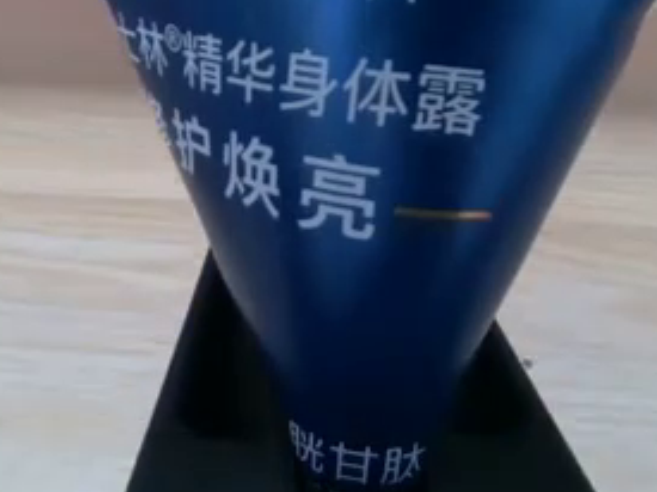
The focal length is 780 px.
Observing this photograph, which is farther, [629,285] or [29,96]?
[29,96]

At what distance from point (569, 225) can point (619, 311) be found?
45 mm

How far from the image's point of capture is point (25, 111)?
14.30 inches

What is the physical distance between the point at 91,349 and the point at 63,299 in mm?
27

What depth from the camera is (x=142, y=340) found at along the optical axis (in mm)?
253

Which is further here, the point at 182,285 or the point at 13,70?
the point at 13,70

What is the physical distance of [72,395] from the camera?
0.773 ft

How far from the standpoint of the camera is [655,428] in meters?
0.23

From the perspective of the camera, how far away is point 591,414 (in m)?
0.24

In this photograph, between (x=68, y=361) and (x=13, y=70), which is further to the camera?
(x=13, y=70)

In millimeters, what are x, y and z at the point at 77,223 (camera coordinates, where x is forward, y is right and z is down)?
(298, -98, -8)

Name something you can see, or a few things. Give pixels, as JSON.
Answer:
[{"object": "tube", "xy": [342, 113]}]

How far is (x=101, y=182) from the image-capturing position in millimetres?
318

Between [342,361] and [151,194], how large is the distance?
9.98 inches

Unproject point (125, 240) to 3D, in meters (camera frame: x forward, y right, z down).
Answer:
(0.291, -0.077, -0.002)

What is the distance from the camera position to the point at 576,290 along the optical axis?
0.897 ft

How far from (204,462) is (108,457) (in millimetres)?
155

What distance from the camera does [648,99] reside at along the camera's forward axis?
36.7cm
